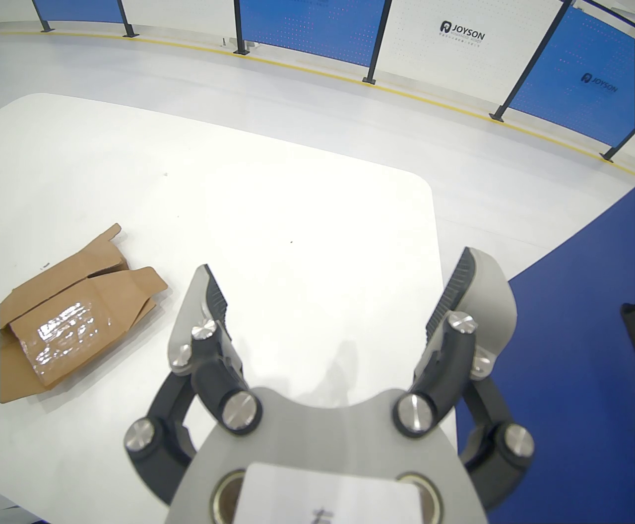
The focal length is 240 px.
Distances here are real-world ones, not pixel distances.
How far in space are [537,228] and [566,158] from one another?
4.631 feet

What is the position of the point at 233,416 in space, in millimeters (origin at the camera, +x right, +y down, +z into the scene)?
(-22, 40, 56)

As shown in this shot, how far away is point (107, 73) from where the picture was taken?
6.443ft

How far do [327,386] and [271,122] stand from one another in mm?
2005

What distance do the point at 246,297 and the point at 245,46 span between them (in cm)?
342.6

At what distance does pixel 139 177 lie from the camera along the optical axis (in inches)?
15.04

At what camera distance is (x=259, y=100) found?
2.031 m

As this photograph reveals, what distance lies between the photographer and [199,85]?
203.5 centimetres

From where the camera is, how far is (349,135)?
190.6cm

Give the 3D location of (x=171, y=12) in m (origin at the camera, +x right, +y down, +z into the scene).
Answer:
(-1.725, -2.626, 2.419)

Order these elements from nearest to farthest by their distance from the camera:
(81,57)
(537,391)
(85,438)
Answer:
(85,438) < (537,391) < (81,57)

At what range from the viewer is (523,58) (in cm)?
204.0

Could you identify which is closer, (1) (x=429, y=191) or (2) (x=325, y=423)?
(2) (x=325, y=423)

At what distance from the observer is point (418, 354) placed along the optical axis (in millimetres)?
280

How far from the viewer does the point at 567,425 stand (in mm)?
219

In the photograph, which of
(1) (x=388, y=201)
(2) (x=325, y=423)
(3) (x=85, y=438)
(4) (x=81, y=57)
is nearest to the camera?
(2) (x=325, y=423)

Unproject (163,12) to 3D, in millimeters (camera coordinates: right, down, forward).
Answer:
(-1827, -2658, 2430)

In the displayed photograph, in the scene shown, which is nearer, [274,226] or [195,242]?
[195,242]

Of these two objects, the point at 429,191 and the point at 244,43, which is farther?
the point at 244,43

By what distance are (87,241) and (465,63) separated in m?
3.079

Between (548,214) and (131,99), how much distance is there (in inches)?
129.22

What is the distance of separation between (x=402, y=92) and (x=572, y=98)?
1575mm

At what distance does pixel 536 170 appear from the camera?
202.9cm
